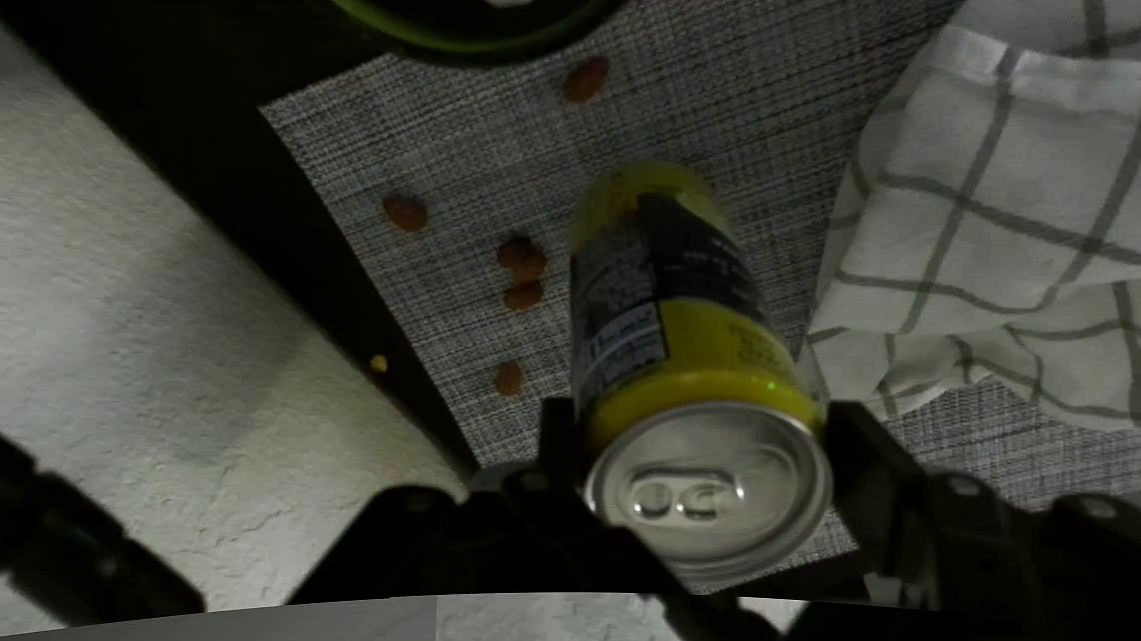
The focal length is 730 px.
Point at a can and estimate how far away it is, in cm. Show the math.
Position in the image: (699, 410)
Opposite edges: (572, 391), (792, 360)
Span in pixels = √((792 - 572)² + (391 - 360)²) = 222 px
Real span ≈ 4.7 cm
Depth = focal length × real span / span in pixels = 730 × 4.7 / 222 = 15.5 cm
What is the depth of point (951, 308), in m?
0.26
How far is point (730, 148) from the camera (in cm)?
27.5
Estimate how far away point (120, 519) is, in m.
0.22
